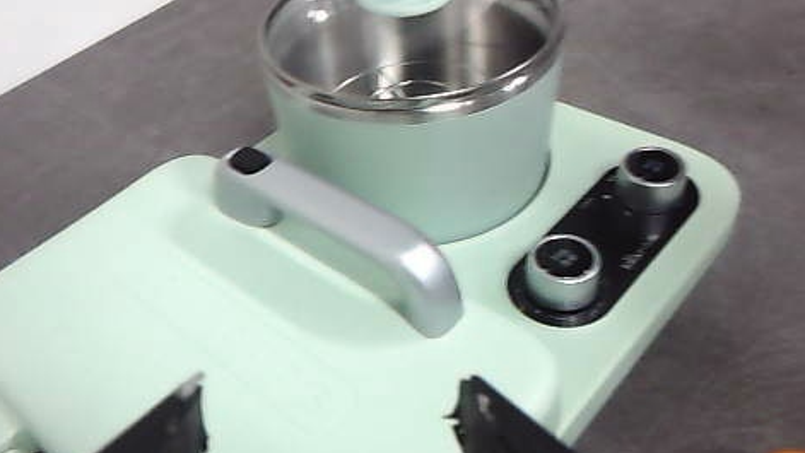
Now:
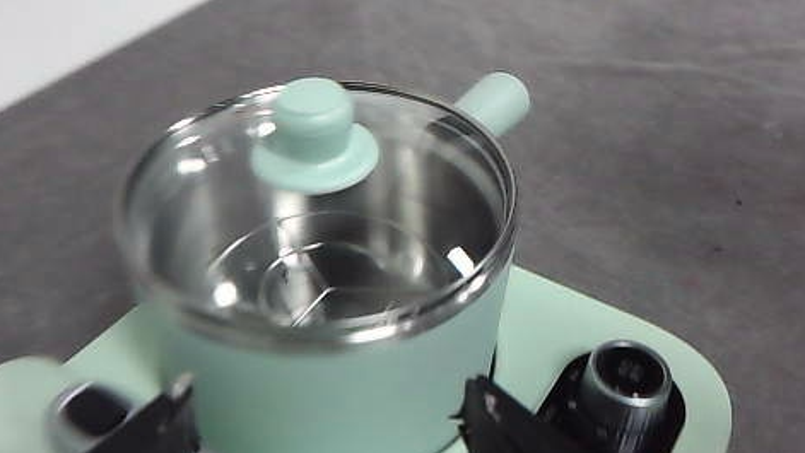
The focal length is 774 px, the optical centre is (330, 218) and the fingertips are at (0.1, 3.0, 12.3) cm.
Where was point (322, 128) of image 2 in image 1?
out of view
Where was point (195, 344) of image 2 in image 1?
[321, 122]
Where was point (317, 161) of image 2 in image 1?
out of view
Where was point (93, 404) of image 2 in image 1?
[249, 155]
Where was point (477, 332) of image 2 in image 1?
[524, 124]
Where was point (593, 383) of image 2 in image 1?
[624, 177]
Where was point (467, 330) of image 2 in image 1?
[515, 119]
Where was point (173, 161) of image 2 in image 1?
[304, 9]
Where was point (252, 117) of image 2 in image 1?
out of view
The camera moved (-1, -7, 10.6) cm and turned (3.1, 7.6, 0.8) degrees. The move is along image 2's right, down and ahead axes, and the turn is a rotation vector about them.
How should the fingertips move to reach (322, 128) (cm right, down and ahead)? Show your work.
In image 1: out of view, so can't triangulate
Depth ≈ 28.2 cm
Right of the camera = (x - centre x) × depth / focal length = (322 - 330) × 28.2 / 774 = -0.3 cm
Down from the camera = (y - centre y) × depth / focal length = (128 - 218) × 28.2 / 774 = -3.3 cm
Offset = (right, down, depth) - fingertips = (-0.3, -3.3, 28.2) - (0.1, 3.0, 12.3) = (-0.4, -6.3, 15.9) cm
Between the fingers? no
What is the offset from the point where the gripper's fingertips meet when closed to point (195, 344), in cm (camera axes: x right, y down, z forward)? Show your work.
In image 1: (321, 122)
Lens distortion: small
Corrected for the turn = (321, 122) rotated by (-3.1, -7.6, -0.8) degrees = (217, 164)
Disparity in y = 164 - 344 = -180 px
Pixels from centre = 164 - 218 = -54 px
Depth = (focal length × move down - pixels from centre × move ahead) / disparity = (774 × (-7) - (-54) × 10.6) / (-180) = (-5418 - (-572.4)) / (-180) = -4845.6 / (-180) = 26.9 cm
Right of the camera = (x - centre x) × depth / focal length = (195 - 330) × 26.9 / 774 = -4.7 cm
Down from the camera = (y - centre y) × depth / focal length = (344 - 218) × 26.9 / 774 = 4.4 cm
Offset = (right, down, depth) - fingertips = (-4.7, 4.4, 26.9) - (0.1, 3.0, 12.3) = (-4.8, 1.4, 14.6) cm
Between the fingers? no
